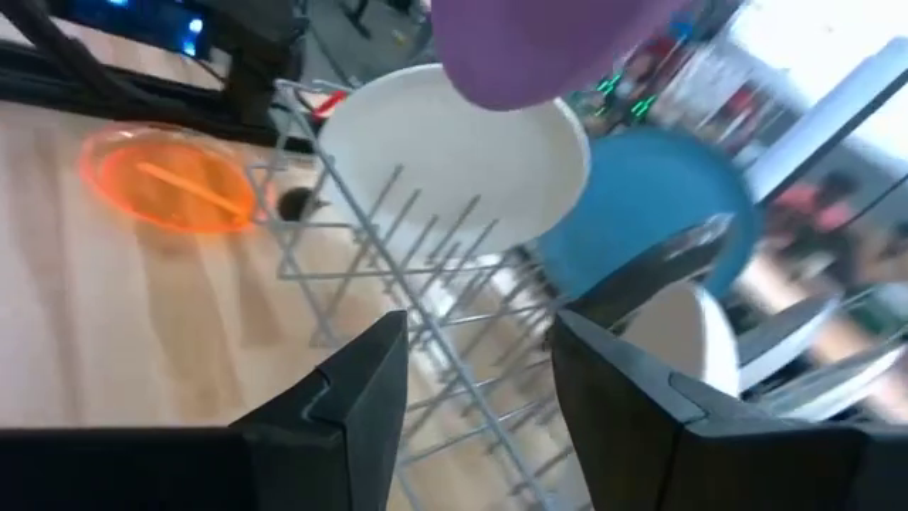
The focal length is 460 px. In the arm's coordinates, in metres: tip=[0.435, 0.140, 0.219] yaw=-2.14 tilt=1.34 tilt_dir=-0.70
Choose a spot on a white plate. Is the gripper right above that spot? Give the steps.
White plate: at (508, 156)
Going straight down, the gripper lands: below the picture
Error right in the picture ≈ 0.071 m
Error up in the picture ≈ 0.279 m
Picture right, in the arm's axes = (cos(yaw), sin(yaw)) = (cos(-2.14), sin(-2.14)) = (-0.539, -0.842)
Picture up, in the arm's axes = (-sin(yaw), cos(yaw)) = (0.842, -0.539)
Move = error right * picture right + error up * picture up = 0.071 * (-0.539, -0.842) + 0.279 * (0.842, -0.539) = (0.197, -0.210) m
Target = tip + move = (0.435, 0.140) + (0.197, -0.210) = (0.632, -0.070) m
Distance to move = sqrt(0.197^2 + (-0.210)^2) = 0.288 m
Lined up (within 0.02 m)? 0.288 >= 0.02, so no
